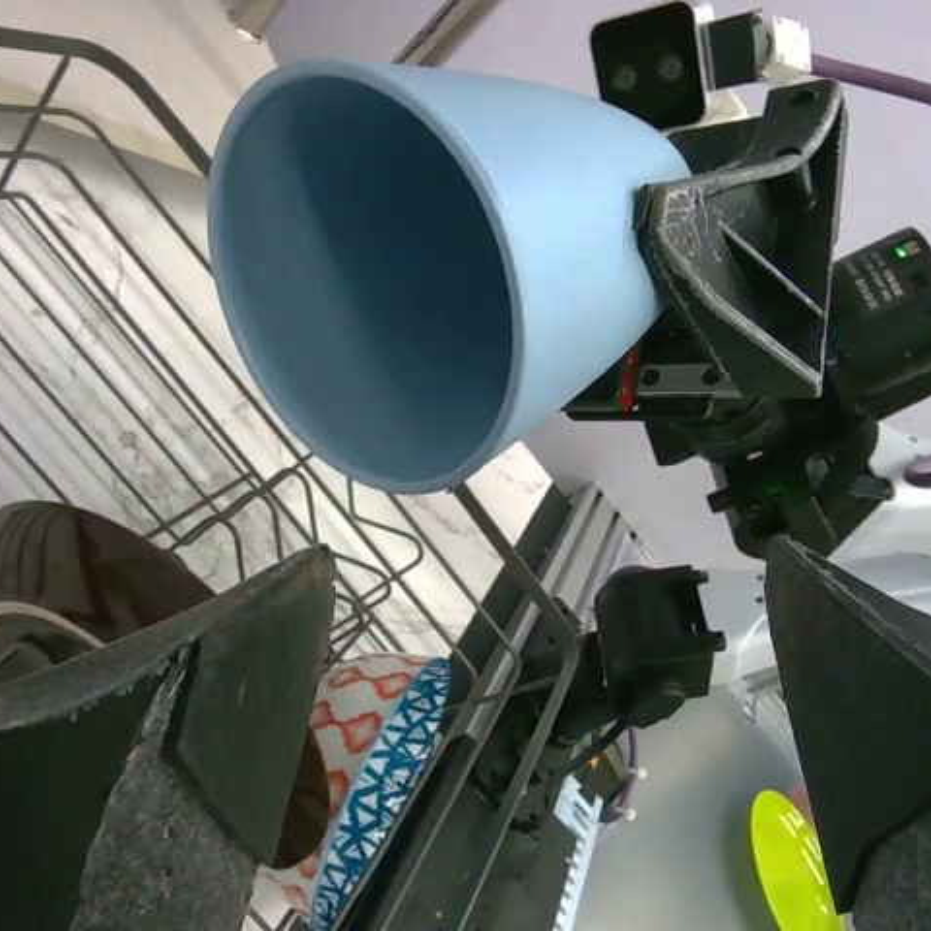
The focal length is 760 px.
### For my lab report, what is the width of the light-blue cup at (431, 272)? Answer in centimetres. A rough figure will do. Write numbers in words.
nine centimetres

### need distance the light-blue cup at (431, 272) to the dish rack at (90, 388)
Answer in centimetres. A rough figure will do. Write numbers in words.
thirty-one centimetres

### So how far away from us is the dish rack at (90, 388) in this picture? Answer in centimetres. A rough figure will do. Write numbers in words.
forty centimetres

